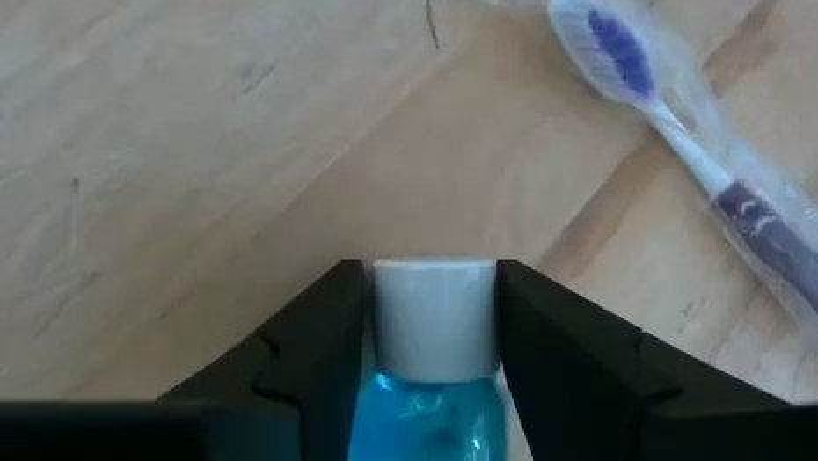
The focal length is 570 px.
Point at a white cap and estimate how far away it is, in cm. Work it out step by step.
Location: (435, 319)
Edges: (434, 259), (436, 382)
Span in pixels = √((436 - 434)² + (382 - 259)²) = 123 px
Actual span ≈ 1.9 cm
Distance = focal length · actual span / span in pixels = 570 · 1.9 / 123 = 8.8 cm
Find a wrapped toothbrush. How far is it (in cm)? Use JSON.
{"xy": [736, 192], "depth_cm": 12.8}
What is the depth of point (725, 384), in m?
0.061
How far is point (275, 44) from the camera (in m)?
0.096
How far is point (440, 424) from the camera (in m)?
0.093
